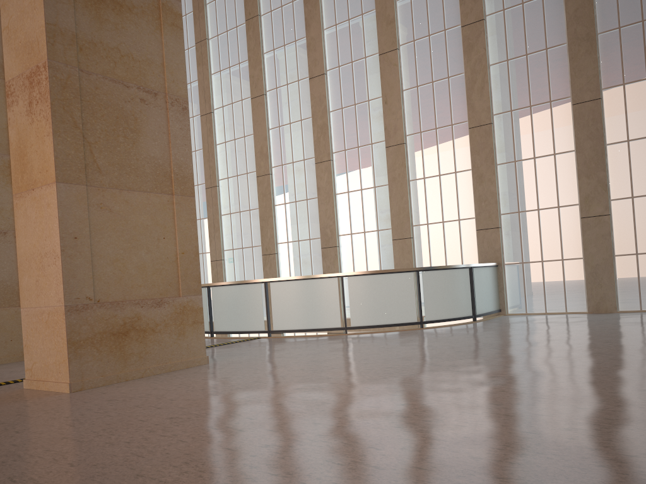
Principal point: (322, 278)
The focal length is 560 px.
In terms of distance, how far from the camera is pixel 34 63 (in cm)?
957

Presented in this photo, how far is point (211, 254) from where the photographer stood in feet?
87.8

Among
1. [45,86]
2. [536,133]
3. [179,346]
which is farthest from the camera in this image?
[536,133]

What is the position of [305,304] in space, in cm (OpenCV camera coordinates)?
(-52, 76, 1627)

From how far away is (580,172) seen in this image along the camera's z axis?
17120 millimetres

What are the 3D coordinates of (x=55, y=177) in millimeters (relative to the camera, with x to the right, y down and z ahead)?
(-4465, -1688, 9308)

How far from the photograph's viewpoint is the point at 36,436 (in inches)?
253

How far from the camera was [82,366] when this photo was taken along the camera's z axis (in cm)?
949

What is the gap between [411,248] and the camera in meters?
20.5

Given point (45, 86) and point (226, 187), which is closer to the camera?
point (45, 86)

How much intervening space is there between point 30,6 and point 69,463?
8.17 meters

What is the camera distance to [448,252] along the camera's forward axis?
19855mm

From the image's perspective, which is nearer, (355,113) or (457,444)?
(457,444)

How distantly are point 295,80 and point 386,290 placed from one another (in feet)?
39.4

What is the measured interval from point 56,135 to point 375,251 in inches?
549

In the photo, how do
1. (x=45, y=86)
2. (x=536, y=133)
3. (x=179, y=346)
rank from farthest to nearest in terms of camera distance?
(x=536, y=133) → (x=179, y=346) → (x=45, y=86)

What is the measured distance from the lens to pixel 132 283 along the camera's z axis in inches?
411

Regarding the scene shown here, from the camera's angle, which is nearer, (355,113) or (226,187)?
(355,113)

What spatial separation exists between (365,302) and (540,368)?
781 cm

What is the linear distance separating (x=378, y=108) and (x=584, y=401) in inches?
671

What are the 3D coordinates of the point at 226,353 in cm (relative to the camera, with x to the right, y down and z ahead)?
(-229, 180, 1330)

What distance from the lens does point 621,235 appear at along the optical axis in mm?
16667

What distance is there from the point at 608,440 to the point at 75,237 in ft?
27.7
